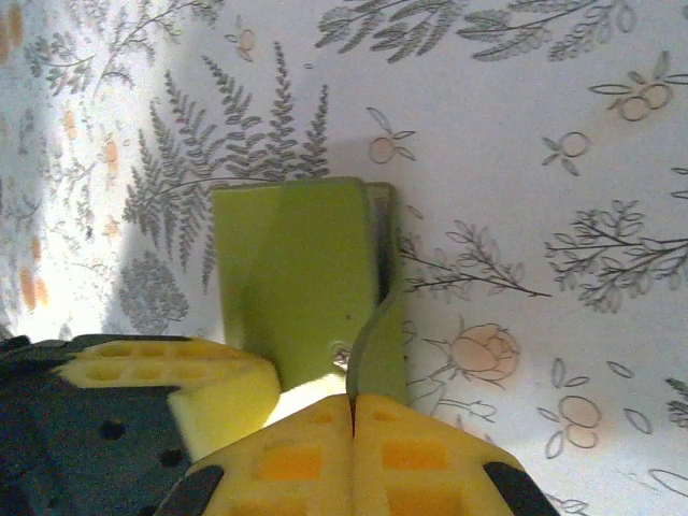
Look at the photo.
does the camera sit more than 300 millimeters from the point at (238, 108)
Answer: no
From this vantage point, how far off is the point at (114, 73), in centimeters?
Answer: About 21.9 centimeters.
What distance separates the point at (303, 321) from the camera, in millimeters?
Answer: Around 131 millimeters.
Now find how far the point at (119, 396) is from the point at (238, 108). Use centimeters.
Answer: About 11.0 centimeters, straight-line.
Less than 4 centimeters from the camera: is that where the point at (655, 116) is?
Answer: no
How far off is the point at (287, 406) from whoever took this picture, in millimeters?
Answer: 144 millimeters from the camera.
